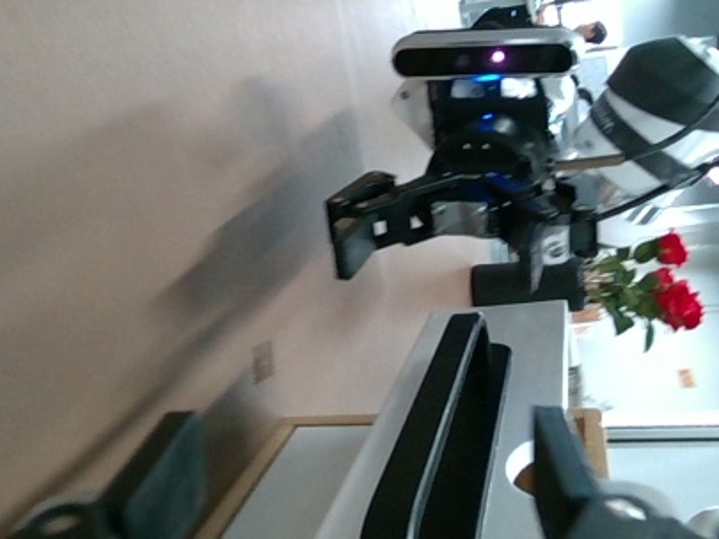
the move, not forward, that aims the claw at the handle at <434, 467>, in centimeters? Count left and down as positive.
[-2, 3]
The handle at <434, 467>: still ahead of the fingertips after they advance 2.6 cm in the direction they face? Answer yes or no.
yes
